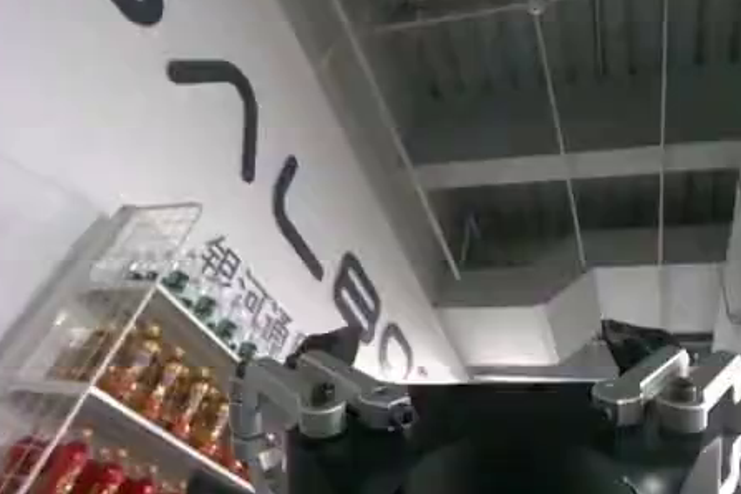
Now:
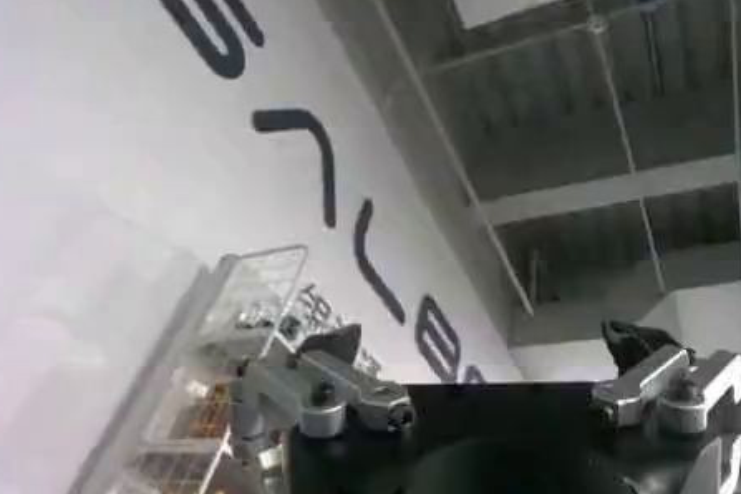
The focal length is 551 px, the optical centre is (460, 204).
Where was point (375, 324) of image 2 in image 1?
[290, 277]
